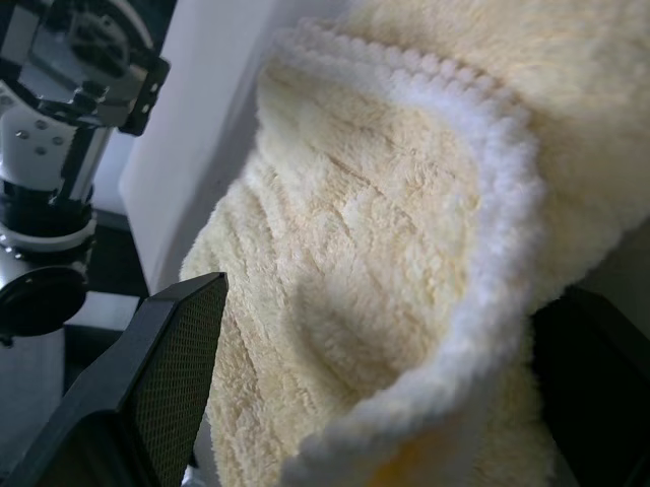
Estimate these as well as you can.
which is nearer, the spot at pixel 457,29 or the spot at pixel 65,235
The spot at pixel 457,29.
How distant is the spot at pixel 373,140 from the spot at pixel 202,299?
Approx. 5.4 centimeters.
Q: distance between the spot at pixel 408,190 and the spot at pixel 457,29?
Approx. 3.5 centimeters.
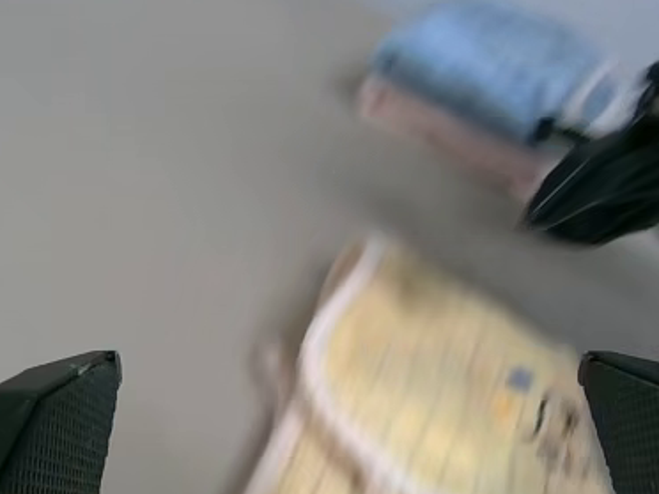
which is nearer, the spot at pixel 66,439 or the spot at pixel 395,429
The spot at pixel 66,439.
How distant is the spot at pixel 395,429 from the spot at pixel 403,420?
Approx. 0.7 centimeters.
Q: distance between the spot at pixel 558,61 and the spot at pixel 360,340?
Approx. 27.6 centimeters.
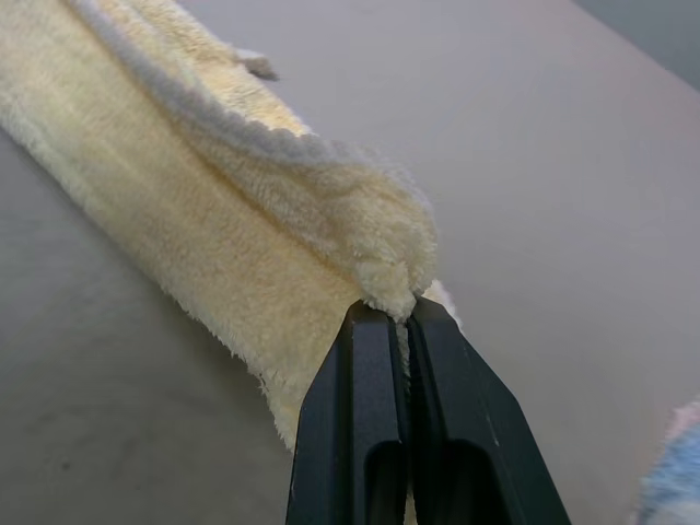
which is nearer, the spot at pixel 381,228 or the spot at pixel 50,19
The spot at pixel 381,228.
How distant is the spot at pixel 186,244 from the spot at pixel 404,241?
Approx. 7.5 centimeters.
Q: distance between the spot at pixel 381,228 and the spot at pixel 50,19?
Approx. 17.5 centimeters.
